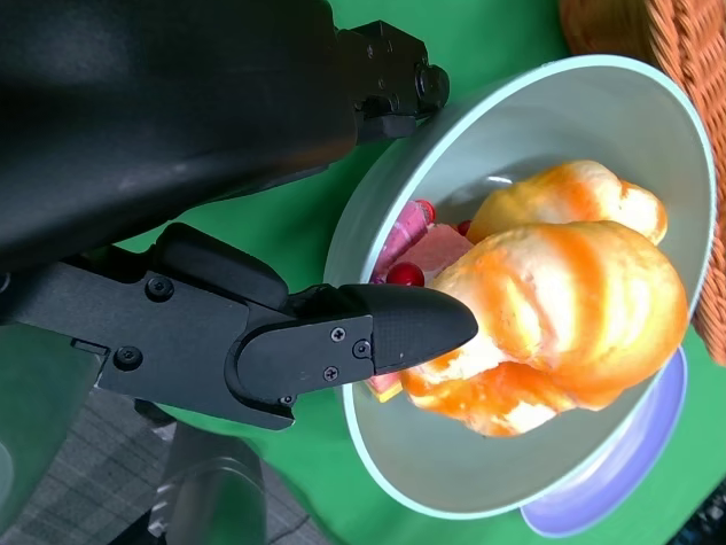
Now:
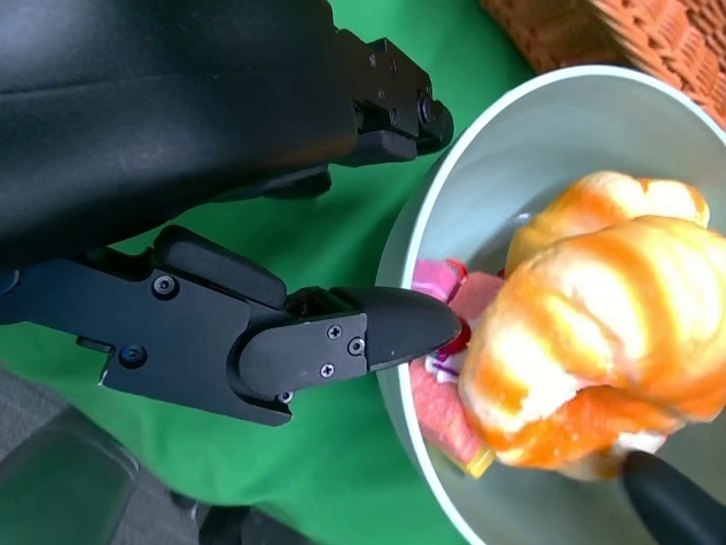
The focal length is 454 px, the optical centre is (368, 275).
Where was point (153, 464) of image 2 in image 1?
hidden
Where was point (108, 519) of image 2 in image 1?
[77, 397]
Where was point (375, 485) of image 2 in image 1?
[330, 435]
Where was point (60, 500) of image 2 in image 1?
[37, 378]
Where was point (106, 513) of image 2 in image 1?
[76, 392]
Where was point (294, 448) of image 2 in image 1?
hidden
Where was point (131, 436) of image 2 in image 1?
hidden
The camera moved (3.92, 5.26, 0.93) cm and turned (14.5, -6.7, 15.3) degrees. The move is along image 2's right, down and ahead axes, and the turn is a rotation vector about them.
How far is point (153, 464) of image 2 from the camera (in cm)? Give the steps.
In image 1: hidden, so can't triangulate
Estimated depth ≈ 20.2 cm
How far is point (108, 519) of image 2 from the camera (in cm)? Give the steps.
In image 1: (77, 397)
Lens distortion: small
With the camera's turn undone = (77, 397) rotated by (-14.5, 6.7, -15.3) degrees = (175, 592)
Parallax in y = 592 − 519 = 73 px
Pixels from centre = 592 − 275 = 317 px
Depth = (focal length × move down − pixels from centre × move ahead) / parallax = (454 × 5.26 − 317 × 0.93) / 73 = (2388.04 − 294.81) / 73 = 2093.23 / 73 = 28.7 cm
